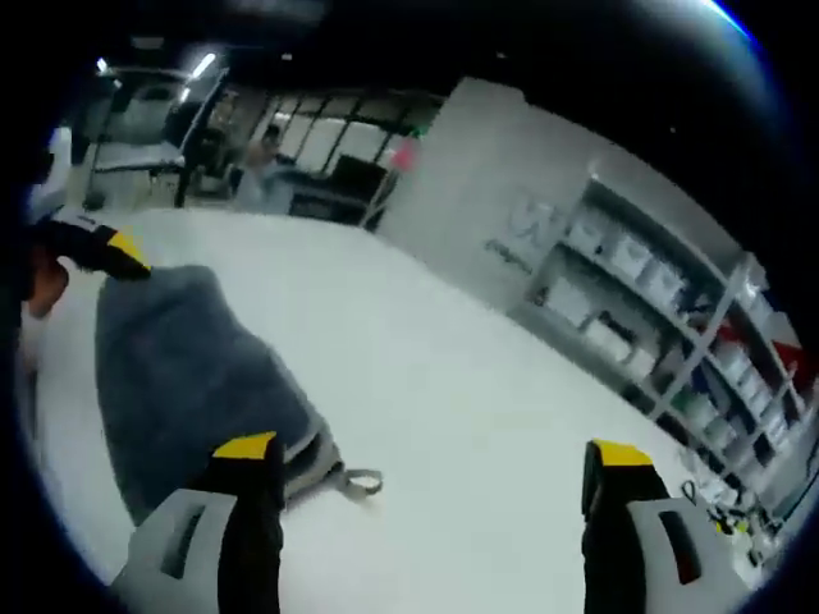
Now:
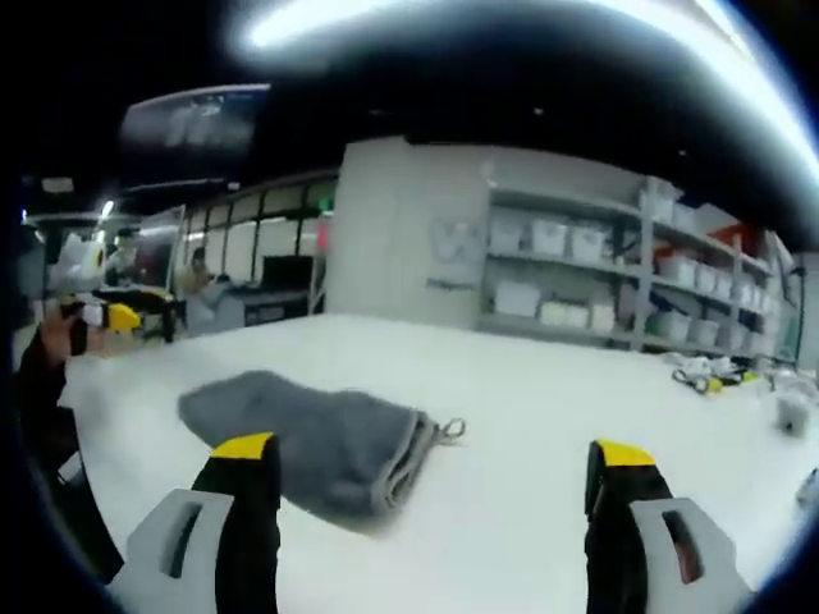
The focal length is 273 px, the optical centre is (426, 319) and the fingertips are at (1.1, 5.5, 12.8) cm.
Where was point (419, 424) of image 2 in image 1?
[315, 442]
